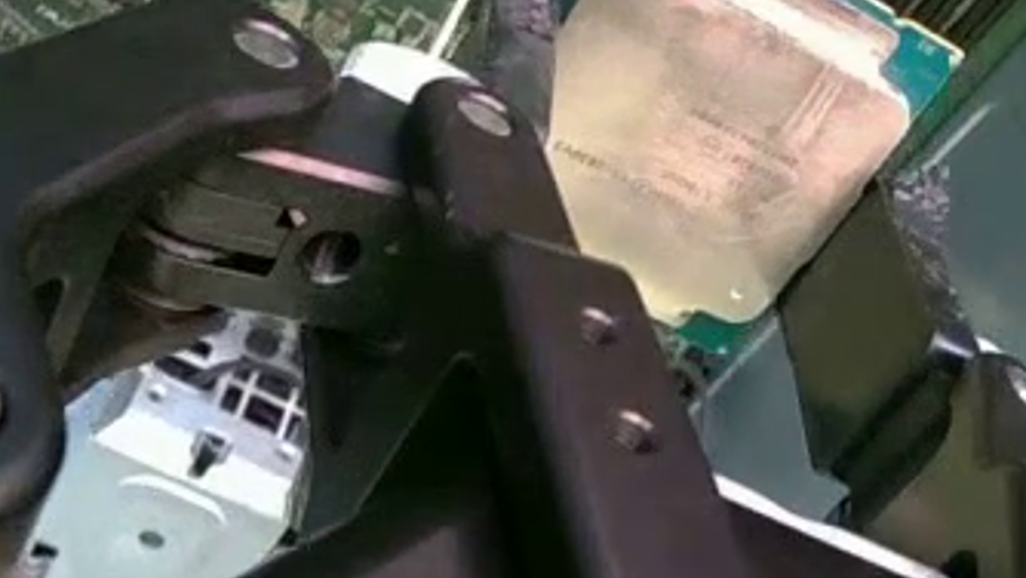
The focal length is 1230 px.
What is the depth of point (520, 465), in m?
0.076
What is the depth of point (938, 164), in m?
0.303
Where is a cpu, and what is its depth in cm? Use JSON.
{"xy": [729, 93], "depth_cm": 14.1}
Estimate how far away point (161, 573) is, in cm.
29.0
